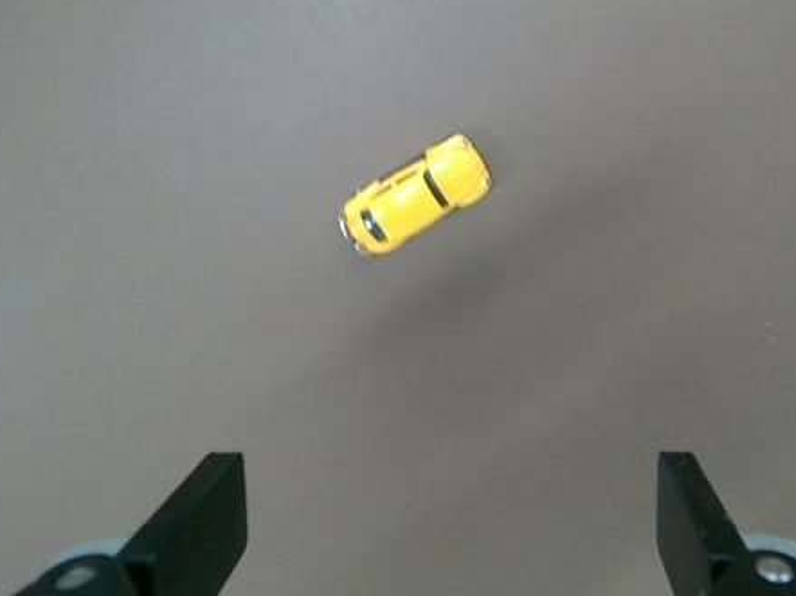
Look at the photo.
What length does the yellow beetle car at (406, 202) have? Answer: 11.0 centimetres, roughly.
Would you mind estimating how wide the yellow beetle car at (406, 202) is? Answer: 4.5 centimetres wide.
